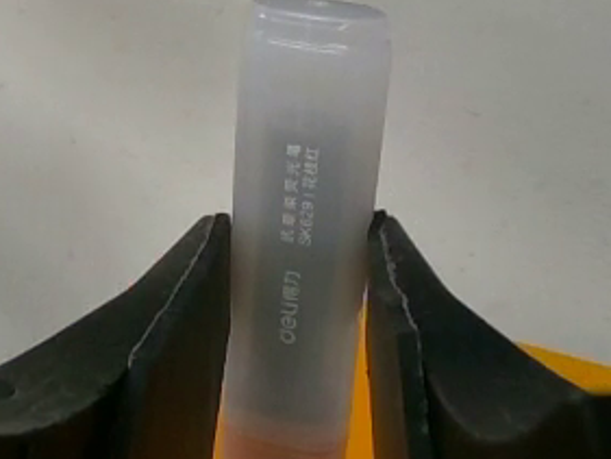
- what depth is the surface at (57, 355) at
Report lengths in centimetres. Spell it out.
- nine centimetres
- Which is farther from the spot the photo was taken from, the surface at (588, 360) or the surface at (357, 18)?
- the surface at (588, 360)
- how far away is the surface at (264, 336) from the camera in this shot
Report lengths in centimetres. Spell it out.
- fifteen centimetres
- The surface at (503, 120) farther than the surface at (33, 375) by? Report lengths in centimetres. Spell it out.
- twenty-five centimetres
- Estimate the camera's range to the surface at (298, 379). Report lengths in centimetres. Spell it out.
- fifteen centimetres
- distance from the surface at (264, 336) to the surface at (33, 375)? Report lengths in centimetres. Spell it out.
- seven centimetres
